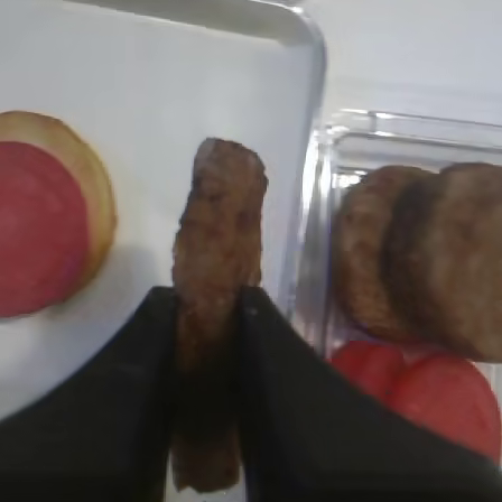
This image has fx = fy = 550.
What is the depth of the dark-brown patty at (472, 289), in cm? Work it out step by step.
Physical size ~ 8.6 cm
Edges: (472, 164), (472, 359)
Size in the image = 359 - 164 = 195 px
Depth = focal length * physical size / size in the image = 550 * 8.6 / 195 = 24.3 cm
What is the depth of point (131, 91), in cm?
29.4
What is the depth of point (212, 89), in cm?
29.5
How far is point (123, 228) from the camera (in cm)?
28.7
